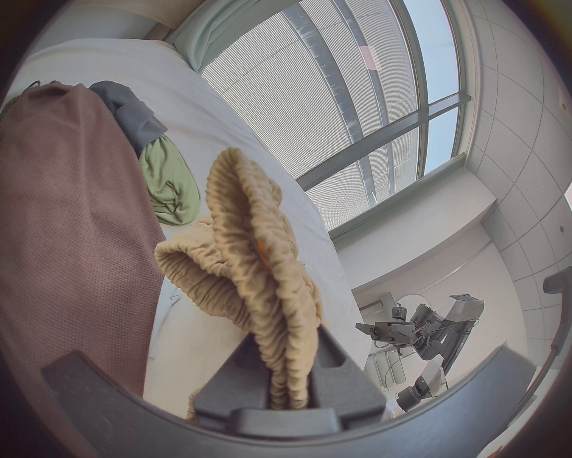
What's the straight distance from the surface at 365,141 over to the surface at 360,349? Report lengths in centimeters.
168.3 cm.
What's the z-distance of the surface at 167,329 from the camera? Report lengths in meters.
0.122 m.
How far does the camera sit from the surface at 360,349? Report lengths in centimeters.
61.8 cm.
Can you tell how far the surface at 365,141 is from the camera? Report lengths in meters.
1.298 m.
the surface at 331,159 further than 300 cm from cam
No.
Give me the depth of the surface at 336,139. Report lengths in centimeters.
130.2 cm.
